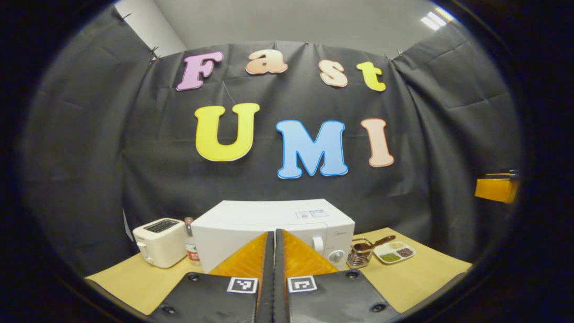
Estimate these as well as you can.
If I'm looking through this camera, how far away is point (170, 227)? Measure in millimeters.

479

From the camera, how far is point (215, 229)? Measure in millimeters.

352

How far is point (163, 146) from me, looking through this camera? Measure in millimeters.

703

